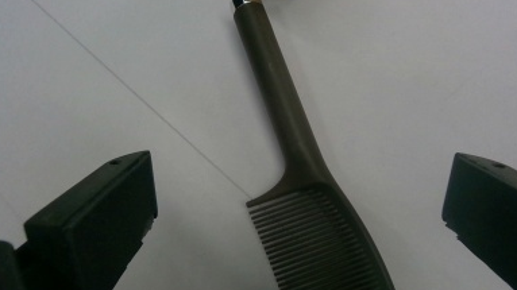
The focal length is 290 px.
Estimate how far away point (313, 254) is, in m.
0.145
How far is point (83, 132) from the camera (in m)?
0.171
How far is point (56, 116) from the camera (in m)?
0.174
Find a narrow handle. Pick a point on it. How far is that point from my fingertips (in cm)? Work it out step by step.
Where the fingertips would meet: pixel (294, 163), depth ≈ 11.2 cm
Narrow handle: pixel (301, 154), depth ≈ 15.1 cm
Ahead = object depth − fingertip depth = 15.1 − 11.2 = 3.9 cm
Right of the fingertips ≈ 0.7 cm
Down from the fingertips ≈ -0.3 cm
Total distance = √(ahead² + right² + down²) = √(3.9² + 0.7² + (-0.3)²) = 4.0 cm
